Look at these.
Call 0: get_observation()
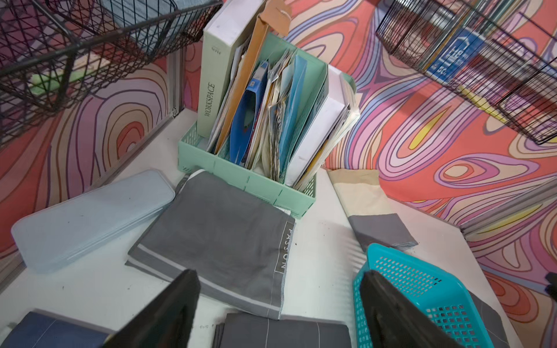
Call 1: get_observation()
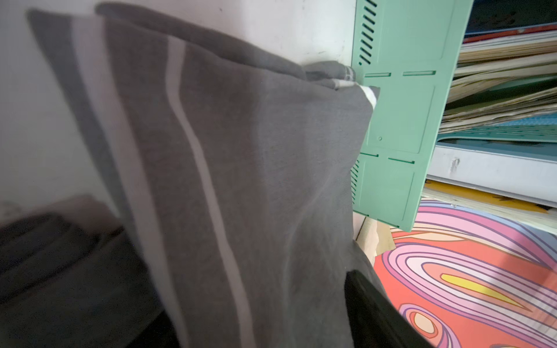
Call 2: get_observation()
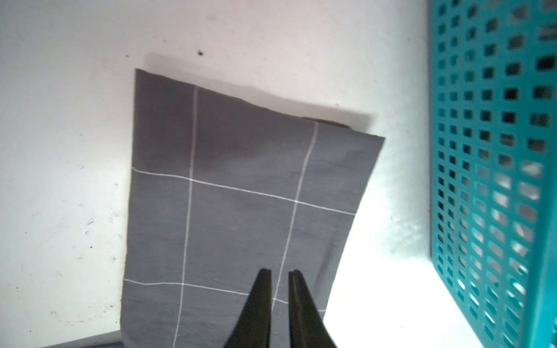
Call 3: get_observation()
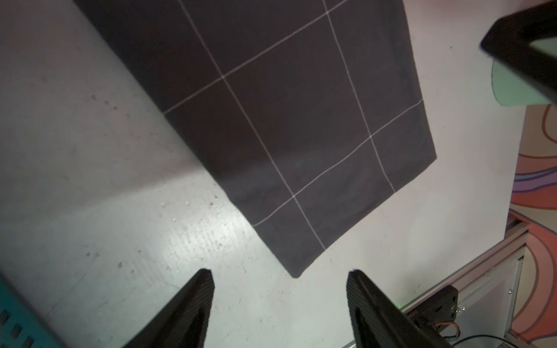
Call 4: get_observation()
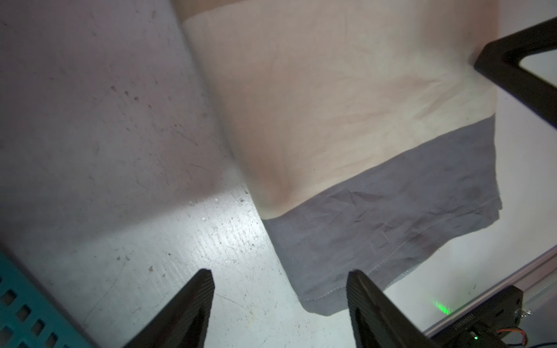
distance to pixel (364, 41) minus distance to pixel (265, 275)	-0.045 metres
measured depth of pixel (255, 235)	0.147 metres
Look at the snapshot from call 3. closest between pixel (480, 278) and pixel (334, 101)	Pixel (334, 101)
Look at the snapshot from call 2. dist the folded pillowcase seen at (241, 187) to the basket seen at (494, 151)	0.162 metres
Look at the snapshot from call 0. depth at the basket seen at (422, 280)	0.450 metres
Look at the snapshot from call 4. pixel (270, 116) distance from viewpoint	0.121 metres
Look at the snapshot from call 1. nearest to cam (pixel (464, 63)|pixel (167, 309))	Pixel (167, 309)
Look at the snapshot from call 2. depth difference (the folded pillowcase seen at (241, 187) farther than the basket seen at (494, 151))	0.052 metres
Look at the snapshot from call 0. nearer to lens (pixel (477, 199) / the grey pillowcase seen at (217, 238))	The grey pillowcase seen at (217, 238)
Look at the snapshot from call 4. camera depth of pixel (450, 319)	0.245 metres
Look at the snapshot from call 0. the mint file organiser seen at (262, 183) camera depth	0.444 metres
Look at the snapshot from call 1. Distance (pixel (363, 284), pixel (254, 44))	0.122 metres
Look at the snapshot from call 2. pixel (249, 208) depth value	0.166 metres
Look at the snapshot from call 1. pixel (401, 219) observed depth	0.231 metres
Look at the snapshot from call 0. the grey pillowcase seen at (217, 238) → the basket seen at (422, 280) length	0.473 metres
